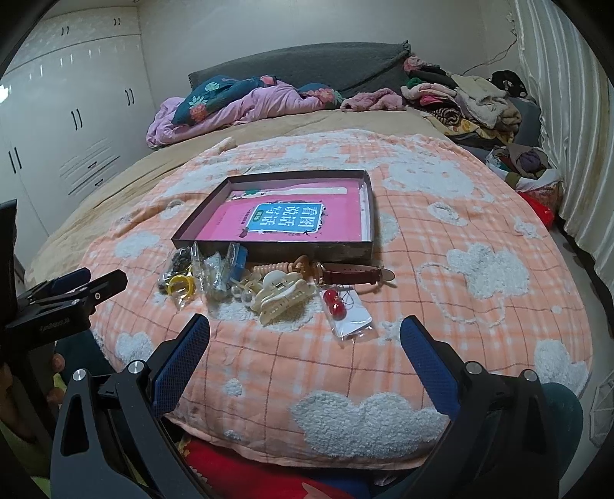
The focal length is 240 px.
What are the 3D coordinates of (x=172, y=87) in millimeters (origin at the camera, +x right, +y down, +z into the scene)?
(-1564, -1950, 1945)

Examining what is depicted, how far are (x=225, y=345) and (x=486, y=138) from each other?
188.8 centimetres

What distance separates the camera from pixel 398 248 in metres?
0.31

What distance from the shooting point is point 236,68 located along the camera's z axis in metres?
1.69

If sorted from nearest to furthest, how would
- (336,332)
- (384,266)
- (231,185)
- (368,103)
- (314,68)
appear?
1. (336,332)
2. (384,266)
3. (231,185)
4. (368,103)
5. (314,68)

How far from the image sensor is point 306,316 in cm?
26.1

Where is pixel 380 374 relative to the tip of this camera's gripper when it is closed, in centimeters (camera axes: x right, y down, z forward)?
(7.2, 8.0, 6.7)

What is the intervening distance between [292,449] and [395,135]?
37.59 inches

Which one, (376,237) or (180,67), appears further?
(180,67)

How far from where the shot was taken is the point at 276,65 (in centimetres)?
163.5

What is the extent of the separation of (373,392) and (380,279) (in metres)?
0.14

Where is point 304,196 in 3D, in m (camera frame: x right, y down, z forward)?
(-0.001, -0.108, 0.450)

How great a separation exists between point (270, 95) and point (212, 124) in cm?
45.1

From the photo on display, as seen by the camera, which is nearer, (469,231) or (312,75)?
(469,231)

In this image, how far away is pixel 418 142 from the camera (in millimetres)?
675

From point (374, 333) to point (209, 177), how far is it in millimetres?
598

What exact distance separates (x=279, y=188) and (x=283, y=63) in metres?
1.95

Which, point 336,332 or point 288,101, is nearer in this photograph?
point 336,332

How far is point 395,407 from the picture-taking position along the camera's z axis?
0.17m

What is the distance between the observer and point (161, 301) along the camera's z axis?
296 mm

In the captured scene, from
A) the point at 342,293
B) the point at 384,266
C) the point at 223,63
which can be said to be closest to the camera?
the point at 342,293

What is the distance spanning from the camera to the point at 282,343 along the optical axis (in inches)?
9.22

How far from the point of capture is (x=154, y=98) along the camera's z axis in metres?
2.03

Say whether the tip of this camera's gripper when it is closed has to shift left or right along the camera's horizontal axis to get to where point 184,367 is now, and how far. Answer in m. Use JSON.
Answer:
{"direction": "left", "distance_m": 0.050}

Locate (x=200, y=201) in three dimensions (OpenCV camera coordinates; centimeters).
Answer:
(-24.3, -11.9, 50.3)

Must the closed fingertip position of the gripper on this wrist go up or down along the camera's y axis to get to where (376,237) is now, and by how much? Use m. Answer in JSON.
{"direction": "up", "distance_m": 0.059}

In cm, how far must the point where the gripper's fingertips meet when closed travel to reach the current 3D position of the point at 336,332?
12.0
